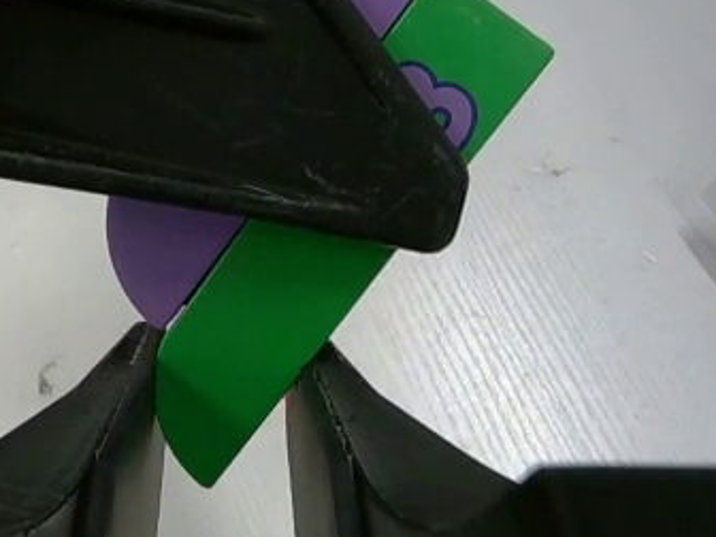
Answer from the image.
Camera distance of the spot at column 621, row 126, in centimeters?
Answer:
Approximately 44.3 cm.
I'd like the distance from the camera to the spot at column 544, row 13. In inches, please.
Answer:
Roughly 18.7 in from the viewpoint.
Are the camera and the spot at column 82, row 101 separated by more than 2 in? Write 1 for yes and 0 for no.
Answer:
1
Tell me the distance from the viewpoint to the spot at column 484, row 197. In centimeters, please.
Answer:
43.0 cm.
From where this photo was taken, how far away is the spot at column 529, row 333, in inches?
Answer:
The camera is 15.7 in from the spot at column 529, row 333.
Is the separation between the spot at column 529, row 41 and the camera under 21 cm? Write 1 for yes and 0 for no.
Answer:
1
